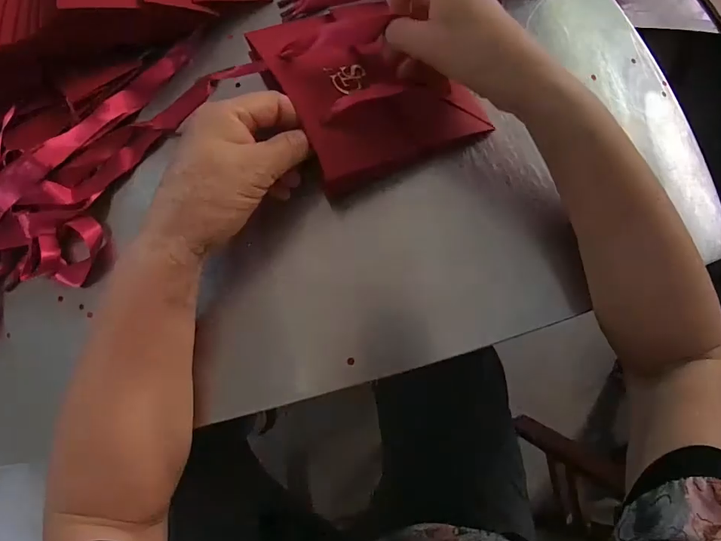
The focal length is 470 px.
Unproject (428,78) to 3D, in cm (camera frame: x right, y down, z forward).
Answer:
(5.5, -13.9, 31.5)

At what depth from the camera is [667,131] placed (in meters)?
0.341

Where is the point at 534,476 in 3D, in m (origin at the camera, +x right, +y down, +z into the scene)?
(0.423, 0.444, 0.938)

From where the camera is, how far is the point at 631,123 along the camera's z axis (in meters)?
0.341

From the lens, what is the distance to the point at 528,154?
335 mm

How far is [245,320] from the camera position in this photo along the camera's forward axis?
0.321 m

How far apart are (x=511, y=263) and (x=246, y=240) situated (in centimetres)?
19.8

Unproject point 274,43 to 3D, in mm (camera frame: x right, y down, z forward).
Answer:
(-52, -164, 301)

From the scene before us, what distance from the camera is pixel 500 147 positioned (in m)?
0.332

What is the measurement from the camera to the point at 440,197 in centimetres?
33.2

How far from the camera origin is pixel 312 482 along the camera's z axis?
93.9cm

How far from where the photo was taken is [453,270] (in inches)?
13.01

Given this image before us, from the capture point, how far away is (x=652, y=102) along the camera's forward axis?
0.340 metres
